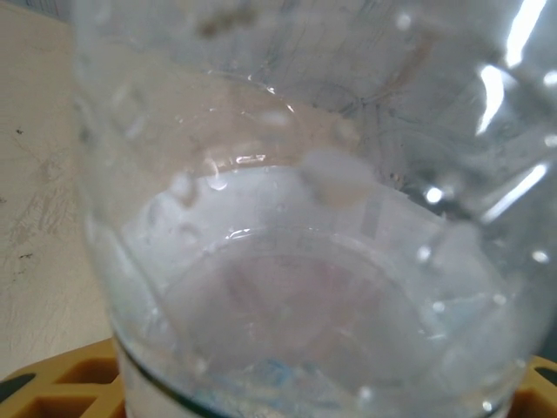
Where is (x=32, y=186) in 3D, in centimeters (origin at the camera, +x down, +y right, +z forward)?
(-2.2, -26.9, 37.3)

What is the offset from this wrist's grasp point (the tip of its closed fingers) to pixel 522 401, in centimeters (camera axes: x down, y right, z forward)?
(-0.2, 4.1, -3.7)

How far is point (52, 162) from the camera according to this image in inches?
15.53

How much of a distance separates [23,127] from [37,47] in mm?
149

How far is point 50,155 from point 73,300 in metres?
0.181

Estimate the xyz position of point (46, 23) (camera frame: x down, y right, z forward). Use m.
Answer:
(-0.273, -0.341, 0.501)

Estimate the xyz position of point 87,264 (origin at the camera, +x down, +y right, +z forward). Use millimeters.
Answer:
(60, -195, 350)

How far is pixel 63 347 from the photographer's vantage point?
1.010 feet

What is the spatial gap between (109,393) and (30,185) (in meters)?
0.398

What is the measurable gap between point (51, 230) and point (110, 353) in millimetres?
348

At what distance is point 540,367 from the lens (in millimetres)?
68

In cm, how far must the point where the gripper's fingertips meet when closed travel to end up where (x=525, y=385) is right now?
5.6

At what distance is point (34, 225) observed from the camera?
1.159 ft

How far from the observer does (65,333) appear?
31.4cm

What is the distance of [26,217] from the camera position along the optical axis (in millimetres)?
355

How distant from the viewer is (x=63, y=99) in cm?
44.3

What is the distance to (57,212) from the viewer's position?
14.44 inches

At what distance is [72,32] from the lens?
1.641 ft

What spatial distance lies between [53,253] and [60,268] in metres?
0.018

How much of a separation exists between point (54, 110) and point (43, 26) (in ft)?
0.549
